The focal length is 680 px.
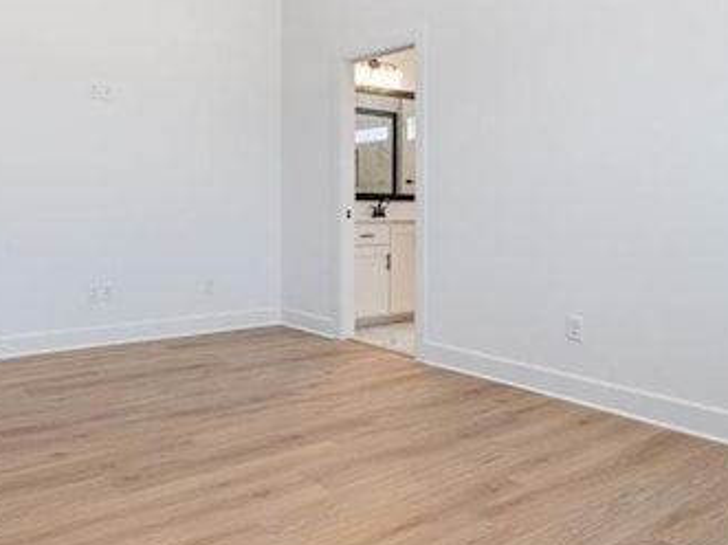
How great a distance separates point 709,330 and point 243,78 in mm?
3530

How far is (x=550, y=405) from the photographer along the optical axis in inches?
142

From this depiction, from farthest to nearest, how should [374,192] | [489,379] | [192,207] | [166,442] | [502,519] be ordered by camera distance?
[374,192] → [192,207] → [489,379] → [166,442] → [502,519]

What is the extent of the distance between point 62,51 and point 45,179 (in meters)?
0.86

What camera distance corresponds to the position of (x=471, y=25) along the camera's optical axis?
3904mm

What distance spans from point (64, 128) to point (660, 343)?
3.63 meters

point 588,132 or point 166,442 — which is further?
point 588,132

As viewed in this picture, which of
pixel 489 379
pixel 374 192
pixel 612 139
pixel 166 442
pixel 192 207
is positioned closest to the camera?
pixel 166 442

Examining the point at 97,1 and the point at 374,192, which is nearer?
the point at 97,1

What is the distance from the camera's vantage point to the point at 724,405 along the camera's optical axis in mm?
3173

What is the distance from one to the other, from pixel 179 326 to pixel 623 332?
2944mm

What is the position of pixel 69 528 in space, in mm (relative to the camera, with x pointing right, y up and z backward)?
(-919, -790, -2085)

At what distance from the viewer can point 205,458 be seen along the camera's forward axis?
2.71 meters

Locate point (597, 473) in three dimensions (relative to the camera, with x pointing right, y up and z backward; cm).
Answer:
(84, -73, -277)

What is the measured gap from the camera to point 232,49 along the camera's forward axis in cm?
501

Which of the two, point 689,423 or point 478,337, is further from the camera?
point 478,337

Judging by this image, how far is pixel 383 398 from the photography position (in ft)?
11.8

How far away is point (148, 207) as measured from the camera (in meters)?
4.66

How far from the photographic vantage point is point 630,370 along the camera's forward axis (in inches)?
136

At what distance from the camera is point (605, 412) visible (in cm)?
352

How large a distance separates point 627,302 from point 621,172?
24.2 inches

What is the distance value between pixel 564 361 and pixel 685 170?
1.12 meters

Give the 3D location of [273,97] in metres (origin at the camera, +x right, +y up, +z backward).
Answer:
(-0.73, 1.41, -5.29)
